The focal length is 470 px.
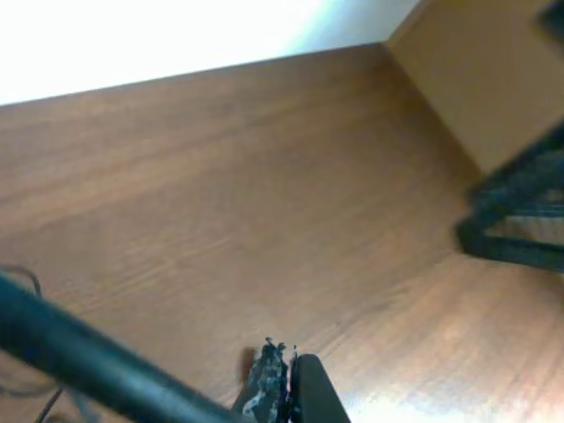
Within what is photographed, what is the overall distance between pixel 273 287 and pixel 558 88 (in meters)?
0.59

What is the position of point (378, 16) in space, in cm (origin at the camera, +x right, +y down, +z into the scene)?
(17.8, -36.0, 85.2)

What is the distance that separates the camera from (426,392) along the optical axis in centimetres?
58.6

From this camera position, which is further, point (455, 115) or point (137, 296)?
point (455, 115)

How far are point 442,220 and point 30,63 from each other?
24.62 inches

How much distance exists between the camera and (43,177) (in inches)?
19.55

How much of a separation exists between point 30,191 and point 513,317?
0.70 meters

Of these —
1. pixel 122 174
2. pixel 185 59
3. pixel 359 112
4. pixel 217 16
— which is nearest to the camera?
pixel 122 174

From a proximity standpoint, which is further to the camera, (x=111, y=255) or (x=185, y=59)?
(x=185, y=59)

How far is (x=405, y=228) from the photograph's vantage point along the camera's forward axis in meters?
0.72

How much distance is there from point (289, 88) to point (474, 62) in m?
0.36

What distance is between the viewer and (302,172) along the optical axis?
0.68 m

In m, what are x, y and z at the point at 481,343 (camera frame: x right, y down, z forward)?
(0.295, 0.195, 0.675)

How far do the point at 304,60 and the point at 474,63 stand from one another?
31.8 centimetres

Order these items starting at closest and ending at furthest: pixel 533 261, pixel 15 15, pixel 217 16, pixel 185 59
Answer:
pixel 533 261
pixel 15 15
pixel 217 16
pixel 185 59

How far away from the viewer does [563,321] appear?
79.3 centimetres

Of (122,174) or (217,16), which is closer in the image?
(122,174)

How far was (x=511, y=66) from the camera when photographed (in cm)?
80.4

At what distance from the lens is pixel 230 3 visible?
1.942 feet

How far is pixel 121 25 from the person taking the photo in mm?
520

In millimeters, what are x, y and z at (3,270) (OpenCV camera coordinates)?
(-256, 54, 436)

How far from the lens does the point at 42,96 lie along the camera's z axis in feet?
1.78

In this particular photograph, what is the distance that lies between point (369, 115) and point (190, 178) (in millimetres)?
385
